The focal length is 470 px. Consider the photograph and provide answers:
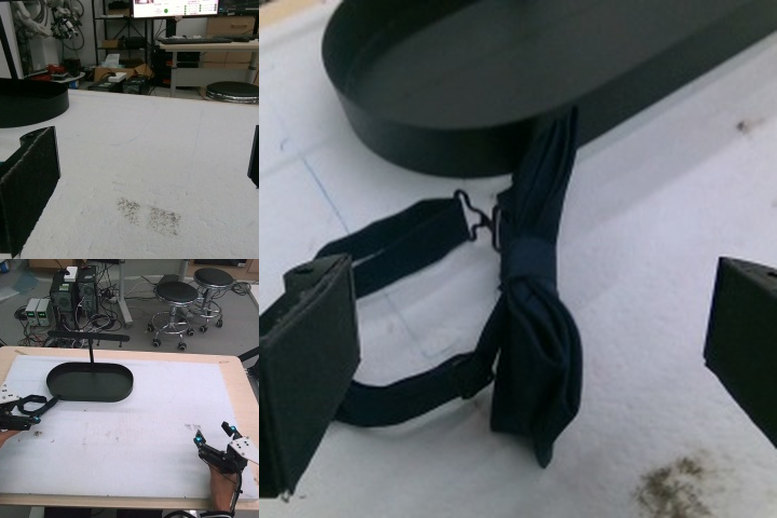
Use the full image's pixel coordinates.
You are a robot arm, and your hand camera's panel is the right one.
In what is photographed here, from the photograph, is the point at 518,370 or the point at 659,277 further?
the point at 659,277

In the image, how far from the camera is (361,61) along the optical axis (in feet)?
0.846

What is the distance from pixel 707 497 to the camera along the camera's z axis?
138 millimetres

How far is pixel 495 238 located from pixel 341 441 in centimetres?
9.1

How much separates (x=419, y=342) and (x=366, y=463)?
4.4 cm

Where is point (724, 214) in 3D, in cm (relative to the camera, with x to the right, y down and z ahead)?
(8.1, -1.8, 19.1)

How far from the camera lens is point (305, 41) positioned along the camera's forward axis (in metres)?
0.278

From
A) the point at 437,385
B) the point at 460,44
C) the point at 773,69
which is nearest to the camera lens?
the point at 437,385

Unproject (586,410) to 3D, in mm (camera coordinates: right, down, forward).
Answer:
(22, 49, 153)

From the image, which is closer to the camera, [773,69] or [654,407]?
[654,407]

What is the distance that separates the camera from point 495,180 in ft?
0.683

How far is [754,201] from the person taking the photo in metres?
0.194

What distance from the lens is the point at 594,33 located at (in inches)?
10.20

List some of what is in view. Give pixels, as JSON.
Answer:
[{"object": "bow tie", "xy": [530, 314]}]

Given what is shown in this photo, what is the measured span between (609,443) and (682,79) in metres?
0.170

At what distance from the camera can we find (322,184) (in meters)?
0.214

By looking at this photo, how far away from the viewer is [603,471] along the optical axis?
0.471 ft

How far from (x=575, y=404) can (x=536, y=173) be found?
0.079 m
